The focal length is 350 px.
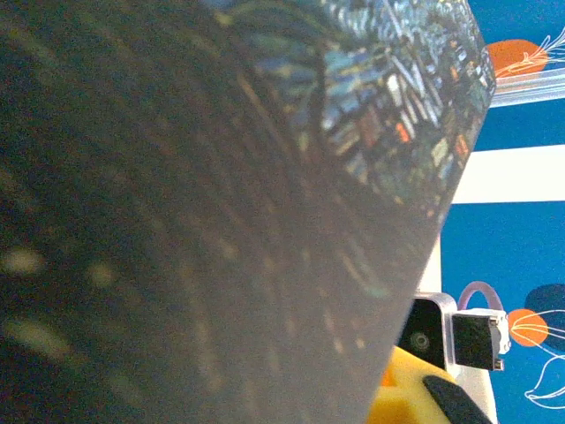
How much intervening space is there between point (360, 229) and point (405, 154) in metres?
0.023

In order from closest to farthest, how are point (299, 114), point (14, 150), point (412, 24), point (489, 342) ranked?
point (14, 150) < point (299, 114) < point (412, 24) < point (489, 342)

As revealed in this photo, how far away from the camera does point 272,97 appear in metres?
0.060

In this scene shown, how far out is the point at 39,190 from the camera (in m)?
0.041

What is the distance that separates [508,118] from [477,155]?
0.324 feet

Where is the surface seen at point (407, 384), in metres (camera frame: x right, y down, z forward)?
(0.022, 0.030, 0.061)

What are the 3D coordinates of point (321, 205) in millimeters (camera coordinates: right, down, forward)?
(7, -1, 61)

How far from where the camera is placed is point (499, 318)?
169 mm

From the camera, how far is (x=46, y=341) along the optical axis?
3.9 centimetres

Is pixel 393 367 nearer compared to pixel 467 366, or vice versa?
pixel 393 367

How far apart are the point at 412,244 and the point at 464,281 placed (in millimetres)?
670

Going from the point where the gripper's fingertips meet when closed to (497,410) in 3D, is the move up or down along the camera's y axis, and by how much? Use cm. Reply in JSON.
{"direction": "down", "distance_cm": 29.7}

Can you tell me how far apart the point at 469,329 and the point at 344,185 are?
0.137m

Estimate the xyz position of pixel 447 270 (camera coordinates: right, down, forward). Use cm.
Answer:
(31.6, 11.4, 66.5)

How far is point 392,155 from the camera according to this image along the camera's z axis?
0.239 feet

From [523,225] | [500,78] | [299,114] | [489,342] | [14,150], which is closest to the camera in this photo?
[14,150]

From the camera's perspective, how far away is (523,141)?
0.680 m

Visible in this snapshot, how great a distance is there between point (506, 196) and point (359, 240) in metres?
0.731

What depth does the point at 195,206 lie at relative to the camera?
51 mm

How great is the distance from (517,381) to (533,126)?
47.5cm

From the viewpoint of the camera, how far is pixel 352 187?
6.6 centimetres

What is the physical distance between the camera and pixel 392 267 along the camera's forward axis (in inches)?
2.60

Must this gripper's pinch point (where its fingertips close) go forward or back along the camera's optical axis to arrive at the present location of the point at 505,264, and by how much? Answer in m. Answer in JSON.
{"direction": "forward", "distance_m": 0.536}

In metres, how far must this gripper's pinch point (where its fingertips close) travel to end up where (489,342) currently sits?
0.116

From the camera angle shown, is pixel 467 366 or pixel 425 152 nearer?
pixel 425 152

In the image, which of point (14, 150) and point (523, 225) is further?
point (523, 225)

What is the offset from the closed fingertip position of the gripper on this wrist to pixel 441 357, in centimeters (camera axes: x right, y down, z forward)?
(7.3, 3.3, 6.7)
